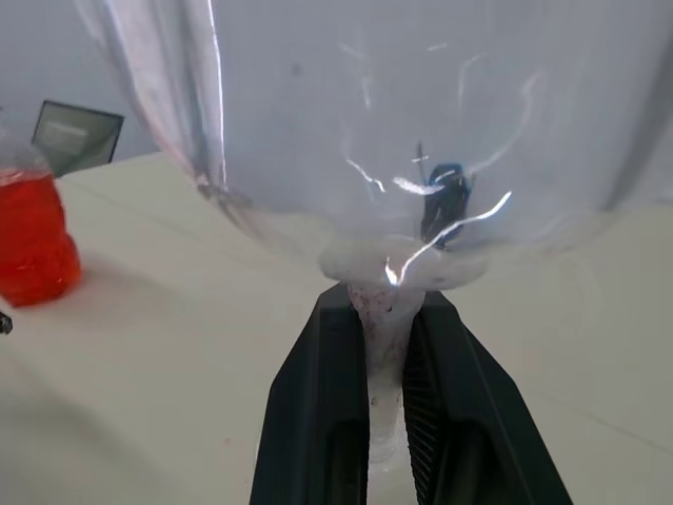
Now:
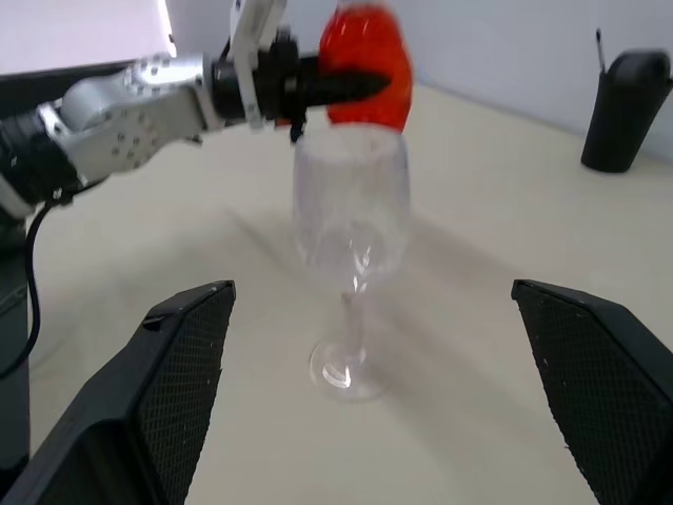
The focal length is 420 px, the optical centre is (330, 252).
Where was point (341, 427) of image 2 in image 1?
out of view
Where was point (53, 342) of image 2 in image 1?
out of view
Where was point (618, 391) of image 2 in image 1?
on the gripper
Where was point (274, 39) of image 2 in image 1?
out of view
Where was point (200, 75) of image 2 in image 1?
out of view
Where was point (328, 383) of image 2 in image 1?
out of view
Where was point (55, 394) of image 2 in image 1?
out of view
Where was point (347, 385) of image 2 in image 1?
out of view
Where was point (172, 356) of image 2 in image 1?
on the gripper
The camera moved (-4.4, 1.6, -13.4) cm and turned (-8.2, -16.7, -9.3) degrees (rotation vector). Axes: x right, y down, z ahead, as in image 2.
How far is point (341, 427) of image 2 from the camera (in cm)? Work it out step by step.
In image 1: out of view, so can't triangulate
Depth: about 27.7 cm
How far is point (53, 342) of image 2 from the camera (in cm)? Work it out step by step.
In image 1: out of view, so can't triangulate
Depth: about 35.0 cm
